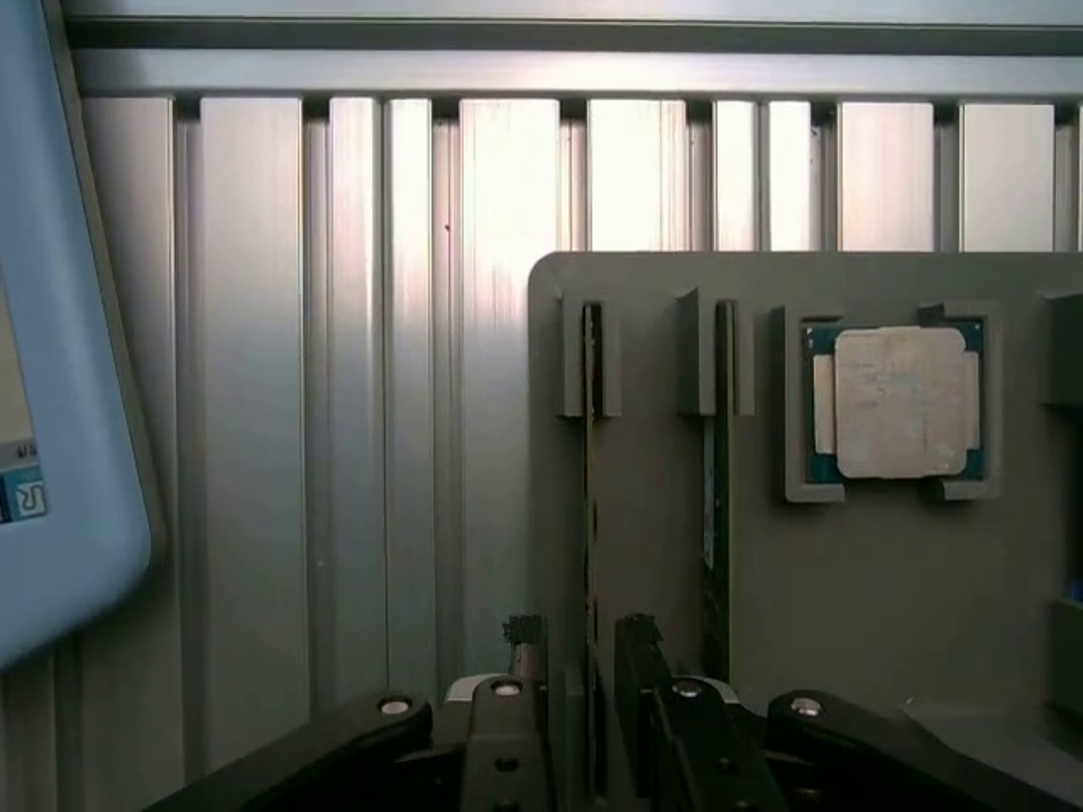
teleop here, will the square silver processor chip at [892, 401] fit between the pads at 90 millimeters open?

yes

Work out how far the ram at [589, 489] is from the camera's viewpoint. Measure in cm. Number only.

18.7

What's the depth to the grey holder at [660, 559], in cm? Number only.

20.2

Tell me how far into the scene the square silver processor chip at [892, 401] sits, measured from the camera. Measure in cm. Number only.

19.0

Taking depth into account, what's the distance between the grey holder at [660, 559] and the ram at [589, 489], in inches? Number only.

1.4

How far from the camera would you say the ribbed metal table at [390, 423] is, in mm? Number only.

207

